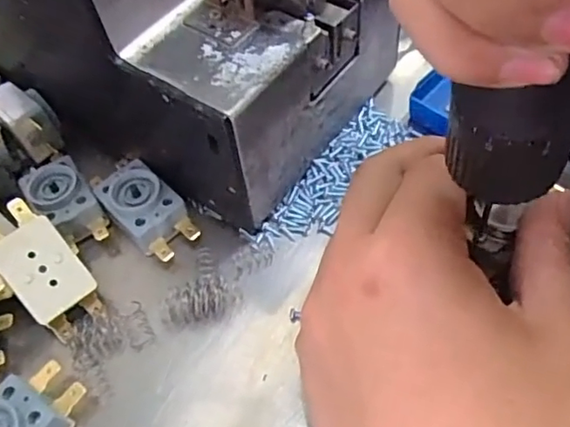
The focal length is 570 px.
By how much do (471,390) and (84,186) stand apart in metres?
0.185

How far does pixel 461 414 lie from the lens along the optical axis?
0.479 feet

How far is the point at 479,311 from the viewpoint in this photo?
0.155 meters

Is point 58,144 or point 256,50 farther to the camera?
point 58,144

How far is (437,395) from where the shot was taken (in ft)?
0.489

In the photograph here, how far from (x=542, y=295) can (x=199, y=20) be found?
6.05 inches

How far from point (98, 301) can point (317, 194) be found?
0.107m

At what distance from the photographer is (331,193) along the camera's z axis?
0.863ft

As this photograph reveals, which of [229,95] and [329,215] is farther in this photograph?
[329,215]

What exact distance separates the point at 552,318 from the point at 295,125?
119 mm

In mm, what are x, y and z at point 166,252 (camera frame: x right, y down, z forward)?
(-52, 17, 248)

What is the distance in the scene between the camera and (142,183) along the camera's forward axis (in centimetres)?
25.2

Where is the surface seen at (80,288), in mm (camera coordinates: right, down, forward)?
(-83, 31, 229)

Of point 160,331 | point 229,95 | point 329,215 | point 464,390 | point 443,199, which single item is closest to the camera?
point 464,390

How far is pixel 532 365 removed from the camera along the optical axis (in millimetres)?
155

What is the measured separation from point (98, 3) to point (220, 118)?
2.23 inches

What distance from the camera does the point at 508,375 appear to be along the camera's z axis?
0.151 metres

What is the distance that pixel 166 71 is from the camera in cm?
20.3

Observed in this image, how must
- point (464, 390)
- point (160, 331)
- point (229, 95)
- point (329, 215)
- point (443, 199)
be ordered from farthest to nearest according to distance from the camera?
point (329, 215) > point (160, 331) > point (229, 95) > point (443, 199) > point (464, 390)

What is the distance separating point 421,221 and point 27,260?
0.154 metres

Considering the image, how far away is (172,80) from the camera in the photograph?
0.655ft

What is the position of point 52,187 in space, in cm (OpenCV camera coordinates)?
(-10.5, -1.2, 25.5)

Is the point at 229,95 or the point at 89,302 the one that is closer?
the point at 229,95
